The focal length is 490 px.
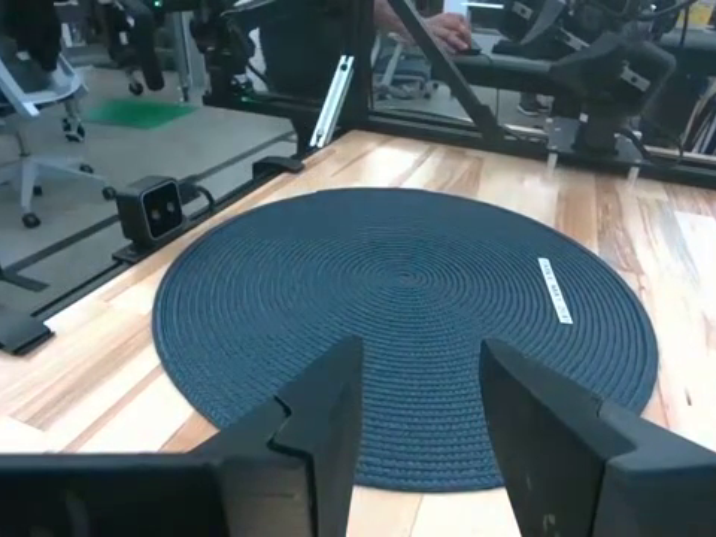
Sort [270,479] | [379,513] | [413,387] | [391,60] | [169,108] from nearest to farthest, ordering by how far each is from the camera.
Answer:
[270,479] → [379,513] → [413,387] → [391,60] → [169,108]

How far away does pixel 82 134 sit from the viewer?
331.9 cm

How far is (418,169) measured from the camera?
2.057 ft

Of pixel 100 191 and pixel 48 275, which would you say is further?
pixel 100 191

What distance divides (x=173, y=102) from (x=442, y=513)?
456.5 cm

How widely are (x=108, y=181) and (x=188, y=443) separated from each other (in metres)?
2.784

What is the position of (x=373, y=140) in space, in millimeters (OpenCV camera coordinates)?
(24, -192, 729)

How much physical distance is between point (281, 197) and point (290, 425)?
47.8cm

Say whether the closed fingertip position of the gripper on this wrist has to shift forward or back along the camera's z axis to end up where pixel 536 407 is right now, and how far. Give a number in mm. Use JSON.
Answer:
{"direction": "back", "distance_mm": 33}

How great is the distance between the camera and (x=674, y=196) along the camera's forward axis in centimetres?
59.3

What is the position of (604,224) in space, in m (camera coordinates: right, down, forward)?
(0.265, -0.047, 0.507)

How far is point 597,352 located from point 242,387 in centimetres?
23.5

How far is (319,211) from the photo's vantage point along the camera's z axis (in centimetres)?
49.5

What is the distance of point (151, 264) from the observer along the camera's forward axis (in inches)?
15.55

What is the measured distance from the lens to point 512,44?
54.0cm

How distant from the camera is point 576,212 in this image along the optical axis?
1.742 feet

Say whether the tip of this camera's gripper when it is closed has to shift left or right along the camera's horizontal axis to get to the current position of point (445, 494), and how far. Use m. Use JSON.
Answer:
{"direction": "right", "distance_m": 0.027}

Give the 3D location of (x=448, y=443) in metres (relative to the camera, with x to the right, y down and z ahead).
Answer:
(0.048, 0.093, 0.254)

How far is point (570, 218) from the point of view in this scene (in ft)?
1.699

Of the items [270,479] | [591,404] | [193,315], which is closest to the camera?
[270,479]

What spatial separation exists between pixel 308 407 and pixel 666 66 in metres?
0.544

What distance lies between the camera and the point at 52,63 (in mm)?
2176

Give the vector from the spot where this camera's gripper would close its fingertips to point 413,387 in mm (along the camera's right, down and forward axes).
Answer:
(19, 52, 180)

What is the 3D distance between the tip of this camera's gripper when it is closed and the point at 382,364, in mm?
201

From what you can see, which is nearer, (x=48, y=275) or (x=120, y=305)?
(x=120, y=305)

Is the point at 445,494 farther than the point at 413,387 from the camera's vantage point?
No

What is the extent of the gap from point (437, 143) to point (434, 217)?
0.276 meters
